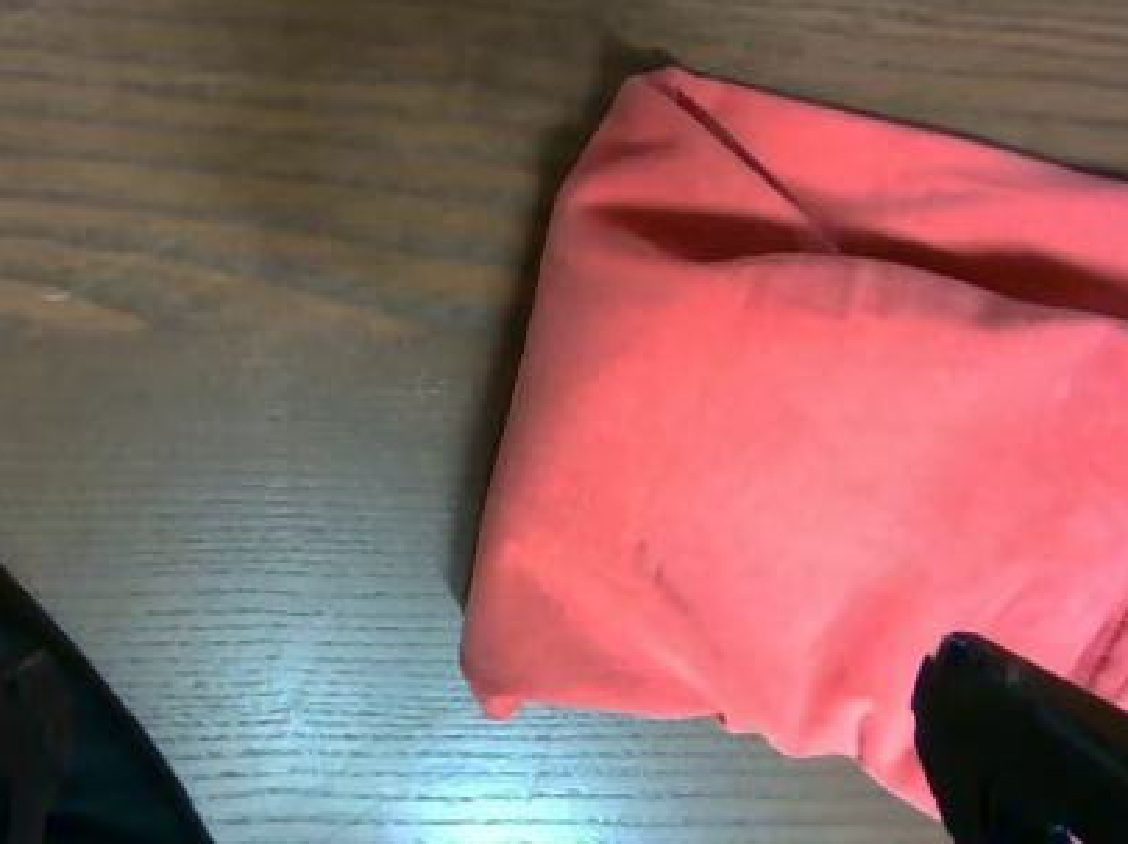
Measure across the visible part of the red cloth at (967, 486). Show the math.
Physical size ≈ 19.3 cm
Endpoints: (900, 795), (1038, 163)
Apparent size = √((1038 − 900)² + (795 − 163)²) = 647 px
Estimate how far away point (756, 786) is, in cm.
27.5
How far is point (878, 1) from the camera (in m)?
0.269
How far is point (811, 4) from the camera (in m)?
0.267
